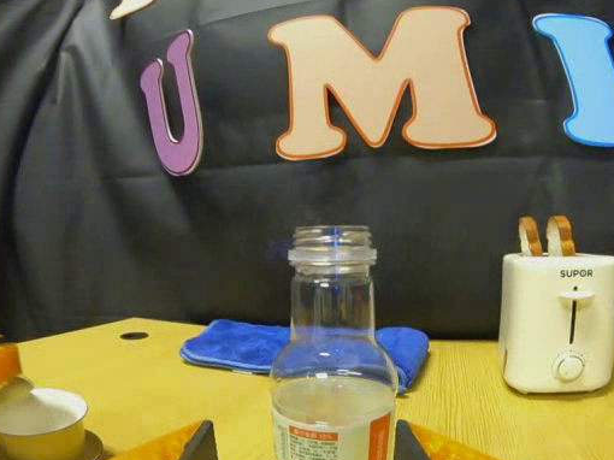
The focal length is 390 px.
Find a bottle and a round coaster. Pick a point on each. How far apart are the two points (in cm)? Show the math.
Bottle: at (334, 370), depth ≈ 14.9 cm
Round coaster: at (88, 454), depth ≈ 21.9 cm
Difference across the image ≈ 21.2 cm
Depth difference = 21.9 − 14.9 = 7.0 cm
Distance = √(difference across the image² + depth difference²) = √(21.2² + 7.0²) = 22.3 cm
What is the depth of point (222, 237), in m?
0.726
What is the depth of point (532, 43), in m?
0.471
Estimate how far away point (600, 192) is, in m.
0.466
